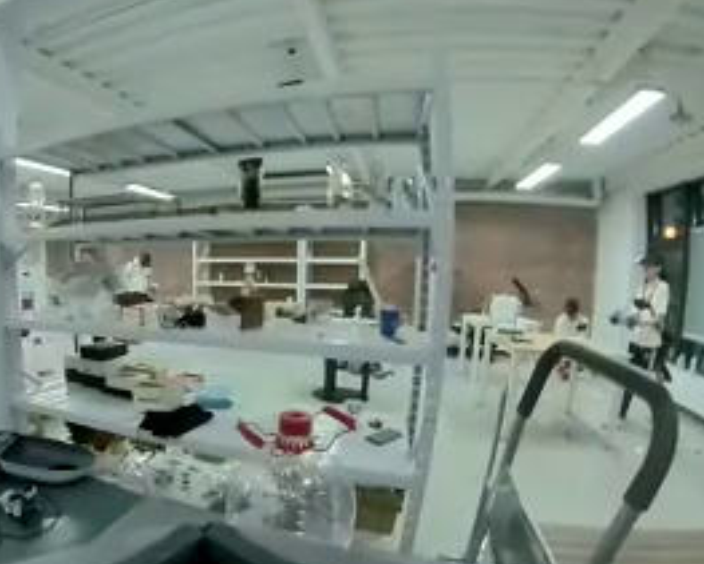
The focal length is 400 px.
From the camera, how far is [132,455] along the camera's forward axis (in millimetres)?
1829

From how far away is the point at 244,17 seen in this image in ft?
7.685

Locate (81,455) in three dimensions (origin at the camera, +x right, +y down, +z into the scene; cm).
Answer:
(-119.1, 80.1, 143.9)

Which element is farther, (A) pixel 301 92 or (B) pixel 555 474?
(B) pixel 555 474

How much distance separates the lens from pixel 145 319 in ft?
4.708

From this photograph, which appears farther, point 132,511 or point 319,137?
point 319,137

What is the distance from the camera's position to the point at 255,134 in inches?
69.18

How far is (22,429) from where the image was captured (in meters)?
1.546

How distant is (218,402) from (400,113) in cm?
143.9

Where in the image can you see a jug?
(301, 482)

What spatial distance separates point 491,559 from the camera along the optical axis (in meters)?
1.001

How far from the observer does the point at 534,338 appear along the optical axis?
3611mm

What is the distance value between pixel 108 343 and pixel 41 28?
2.169 m

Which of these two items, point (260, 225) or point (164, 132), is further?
point (164, 132)

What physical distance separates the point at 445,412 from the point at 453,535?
1866mm

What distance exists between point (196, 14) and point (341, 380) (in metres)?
3.663

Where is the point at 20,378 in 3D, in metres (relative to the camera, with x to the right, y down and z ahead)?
(-1.668, 0.477, 1.548)

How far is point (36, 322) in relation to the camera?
144.2 cm
